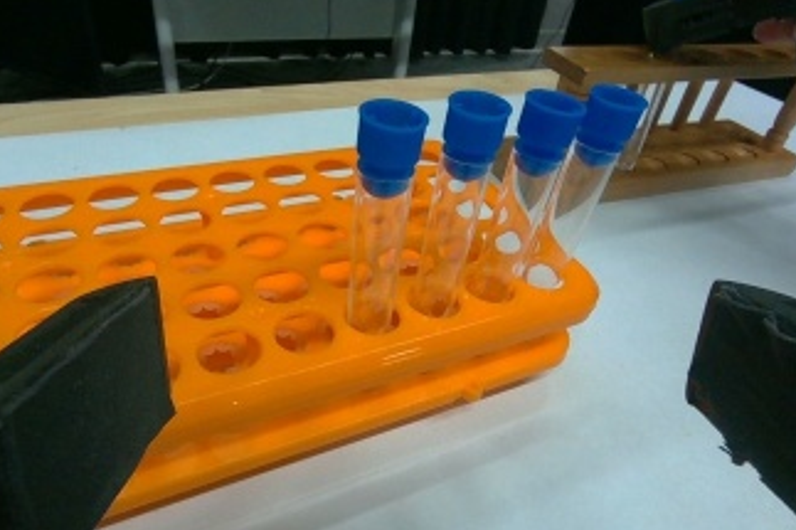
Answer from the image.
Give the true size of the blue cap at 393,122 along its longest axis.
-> 0.022 metres
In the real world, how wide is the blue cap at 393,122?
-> 0.014 metres
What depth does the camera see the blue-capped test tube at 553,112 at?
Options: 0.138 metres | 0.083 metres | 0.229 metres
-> 0.138 metres
